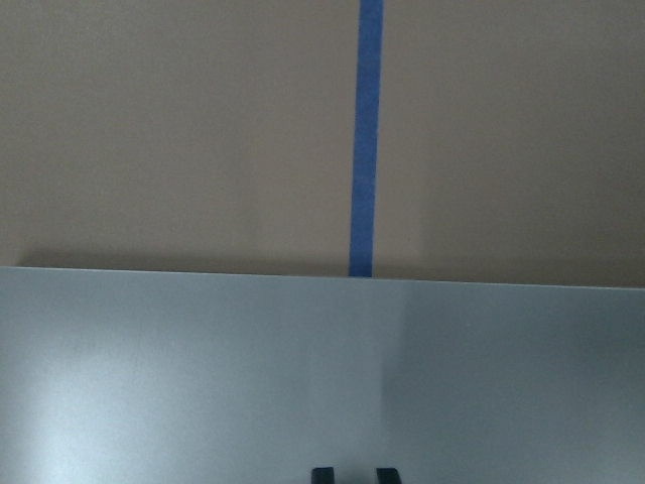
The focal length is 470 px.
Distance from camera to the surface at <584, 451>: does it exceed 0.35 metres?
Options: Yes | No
No

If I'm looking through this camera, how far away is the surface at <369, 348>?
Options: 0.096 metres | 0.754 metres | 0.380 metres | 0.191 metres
0.191 metres

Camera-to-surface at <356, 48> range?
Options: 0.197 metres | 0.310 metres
0.197 metres

